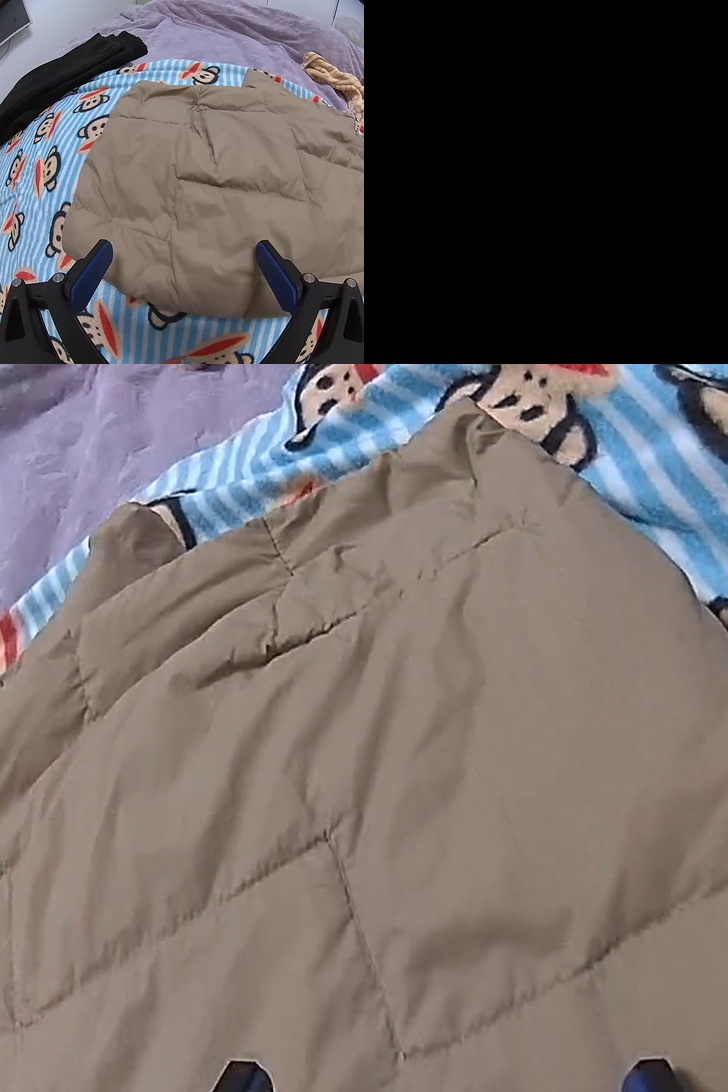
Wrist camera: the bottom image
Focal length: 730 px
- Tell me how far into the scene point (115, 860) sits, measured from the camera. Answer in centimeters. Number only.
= 18.9
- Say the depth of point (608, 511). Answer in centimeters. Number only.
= 18.3
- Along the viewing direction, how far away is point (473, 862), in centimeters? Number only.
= 14.1
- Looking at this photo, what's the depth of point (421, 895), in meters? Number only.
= 0.144
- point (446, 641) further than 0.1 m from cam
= Yes.
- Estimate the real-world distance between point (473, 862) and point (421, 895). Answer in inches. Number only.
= 0.5
